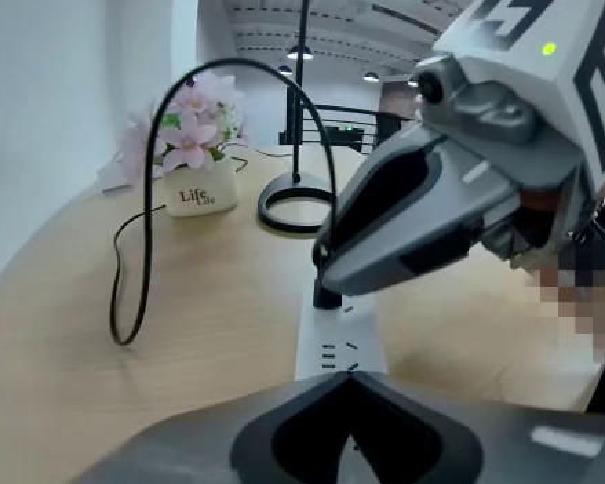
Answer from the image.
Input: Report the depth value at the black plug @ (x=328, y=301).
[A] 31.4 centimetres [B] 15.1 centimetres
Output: [B] 15.1 centimetres
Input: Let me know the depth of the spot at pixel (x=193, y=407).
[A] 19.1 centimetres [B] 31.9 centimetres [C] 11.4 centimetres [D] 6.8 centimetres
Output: [C] 11.4 centimetres
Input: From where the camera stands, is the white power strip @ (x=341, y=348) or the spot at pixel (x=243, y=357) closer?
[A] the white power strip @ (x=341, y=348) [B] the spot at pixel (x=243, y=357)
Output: [A] the white power strip @ (x=341, y=348)
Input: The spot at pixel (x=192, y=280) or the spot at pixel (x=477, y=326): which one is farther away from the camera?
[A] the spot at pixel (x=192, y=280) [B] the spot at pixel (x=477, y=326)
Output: [A] the spot at pixel (x=192, y=280)
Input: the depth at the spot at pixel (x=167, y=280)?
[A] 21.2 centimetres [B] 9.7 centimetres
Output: [A] 21.2 centimetres
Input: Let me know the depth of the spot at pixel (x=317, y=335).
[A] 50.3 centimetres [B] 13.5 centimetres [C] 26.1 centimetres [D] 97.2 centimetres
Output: [B] 13.5 centimetres
